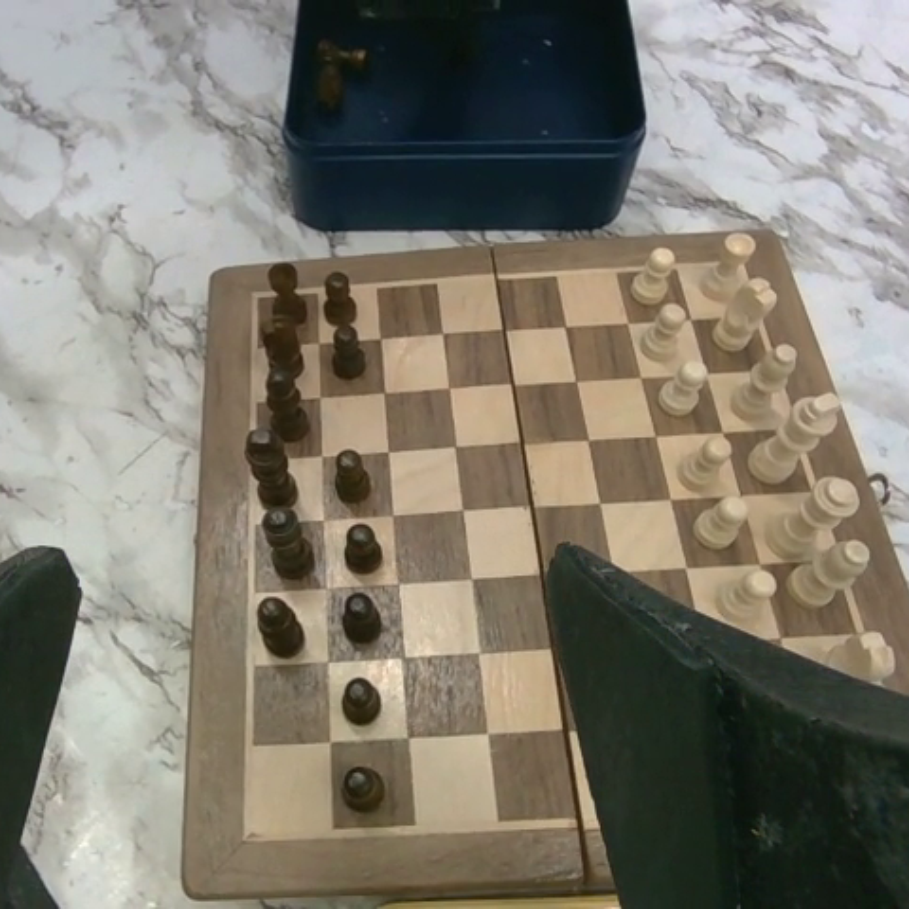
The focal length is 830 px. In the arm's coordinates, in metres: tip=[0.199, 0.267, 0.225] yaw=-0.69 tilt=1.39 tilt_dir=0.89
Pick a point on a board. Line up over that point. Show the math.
Board: pixel (517, 440)
Going straight down, the gripper lands at: (352, 754)
Offset right in the image ~ 0.076 m
Offset up in the image ~ 0.131 m
Image right, in the arm's axes = (cos(yaw), sin(yaw)) = (cos(-0.69), sin(-0.69)) = (0.771, -0.637)
Image up, in the arm's axes = (-sin(yaw), cos(yaw)) = (0.637, 0.771)
Move = offset right * image right + offset up * image up = 0.076 * (0.771, -0.637) + 0.131 * (0.637, 0.771) = (0.142, 0.053) m
Target = tip + move = (0.199, 0.267) + (0.142, 0.053) = (0.341, 0.320) m
Distance to move = sqrt(0.142**2 + 0.053**2) = 0.152 m
Lined up already (within 0.02 m)? 0.152 >= 0.02, so no
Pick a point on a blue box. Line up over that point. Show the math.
Blue box: pixel (451, 175)
Going straight down, the gripper lands at: (352, 754)
Offset right in the image ~ 0.055 m
Offset up in the image ~ 0.274 m
Image right, in the arm's axes = (cos(yaw), sin(yaw)) = (cos(-0.69), sin(-0.69)) = (0.771, -0.637)
Image up, in the arm's axes = (-sin(yaw), cos(yaw)) = (0.637, 0.771)
Move = offset right * image right + offset up * image up = 0.055 * (0.771, -0.637) + 0.274 * (0.637, 0.771) = (0.217, 0.176) m
Target = tip + move = (0.199, 0.267) + (0.217, 0.176) = (0.416, 0.443) m
Distance to move = sqrt(0.217**2 + 0.176**2) = 0.279 m
Lined up already (within 0.02 m)? 0.279 >= 0.02, so no
